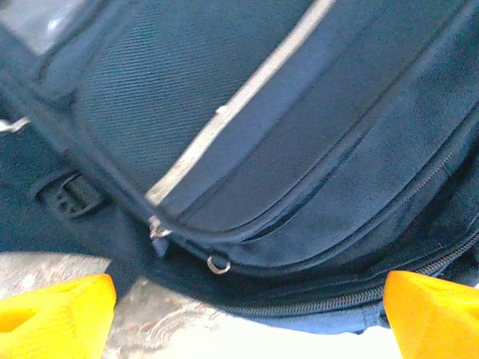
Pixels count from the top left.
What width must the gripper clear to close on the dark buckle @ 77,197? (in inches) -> approx. 1.1 inches
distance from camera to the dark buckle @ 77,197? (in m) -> approx. 0.211 metres
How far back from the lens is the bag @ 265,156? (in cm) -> approx. 14.2 centimetres
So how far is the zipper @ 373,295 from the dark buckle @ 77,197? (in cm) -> approx. 20.1 centimetres
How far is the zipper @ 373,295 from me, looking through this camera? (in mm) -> approx. 142 millimetres
